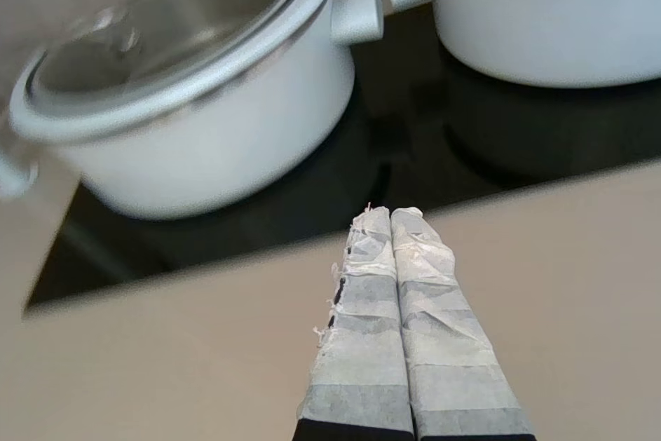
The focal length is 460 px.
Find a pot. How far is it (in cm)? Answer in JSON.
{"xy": [184, 97], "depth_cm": 33.1}
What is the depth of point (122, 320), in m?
0.37
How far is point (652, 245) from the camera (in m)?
0.29
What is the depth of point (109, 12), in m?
0.53
